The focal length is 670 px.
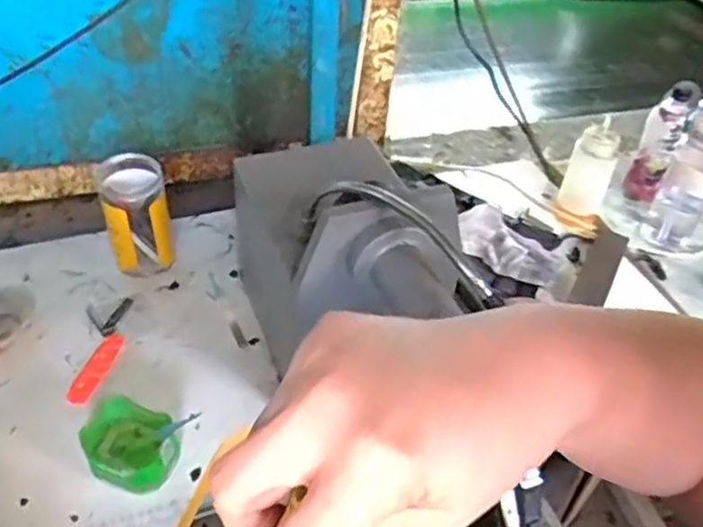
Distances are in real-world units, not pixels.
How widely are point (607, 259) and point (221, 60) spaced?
745 mm

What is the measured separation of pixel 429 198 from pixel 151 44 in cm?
68.0

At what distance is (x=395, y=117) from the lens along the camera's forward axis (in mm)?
2133

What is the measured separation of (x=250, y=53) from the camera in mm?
1191

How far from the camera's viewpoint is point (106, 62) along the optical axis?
111.8cm

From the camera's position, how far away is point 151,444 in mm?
797

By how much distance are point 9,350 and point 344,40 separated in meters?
0.768

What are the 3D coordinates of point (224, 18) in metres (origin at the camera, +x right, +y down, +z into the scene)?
(-0.214, -0.412, 1.132)

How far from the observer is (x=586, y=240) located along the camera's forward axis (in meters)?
1.136

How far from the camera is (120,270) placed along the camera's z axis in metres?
1.021

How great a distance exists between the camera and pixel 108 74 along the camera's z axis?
3.731ft

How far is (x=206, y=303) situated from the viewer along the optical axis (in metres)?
0.984

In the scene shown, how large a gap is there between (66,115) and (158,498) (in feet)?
2.330

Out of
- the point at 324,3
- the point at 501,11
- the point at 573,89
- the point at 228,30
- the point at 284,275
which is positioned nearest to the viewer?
the point at 284,275

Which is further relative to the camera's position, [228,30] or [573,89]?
[573,89]

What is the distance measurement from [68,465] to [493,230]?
0.682m

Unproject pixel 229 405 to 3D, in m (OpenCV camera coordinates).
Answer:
(-0.153, 0.179, 0.847)

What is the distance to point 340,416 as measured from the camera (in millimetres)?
205

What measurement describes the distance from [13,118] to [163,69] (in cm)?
26.0

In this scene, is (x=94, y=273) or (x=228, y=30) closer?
(x=94, y=273)

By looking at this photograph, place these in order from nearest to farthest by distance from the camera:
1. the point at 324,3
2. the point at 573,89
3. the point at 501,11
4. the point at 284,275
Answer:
the point at 284,275
the point at 324,3
the point at 573,89
the point at 501,11

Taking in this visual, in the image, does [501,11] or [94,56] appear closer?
[94,56]

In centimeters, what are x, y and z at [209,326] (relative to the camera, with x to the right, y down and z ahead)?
(-19.9, 8.8, 94.8)
